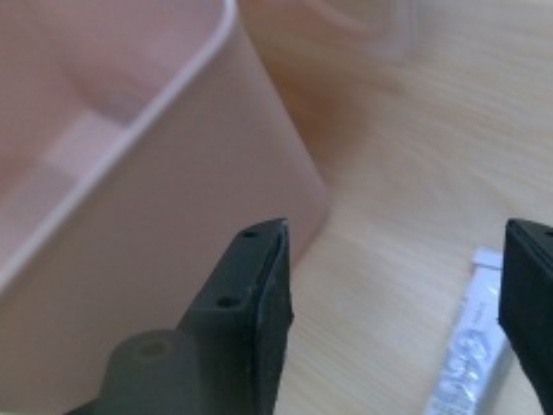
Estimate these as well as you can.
Seen from the camera, pixel x=435, y=155 lies at a depth of 25.6 cm.
Seen from the camera, the box wall seen at x=122, y=252 lies at a depth of 17.2 cm.
Seen from the camera, the tube seen at x=459, y=399 lies at a depth of 18.5 cm.
Seen from the camera, pixel x=421, y=164 lies at a depth of 25.7 cm.
Seen from the camera, pixel x=411, y=96 lies at a depth of 27.9 cm.
Seen from the camera, pixel x=423, y=378 lies at a depth of 20.9 cm.
Measured from the camera, the farther of pixel x=24, y=179 and pixel x=535, y=307 is pixel x=24, y=179.
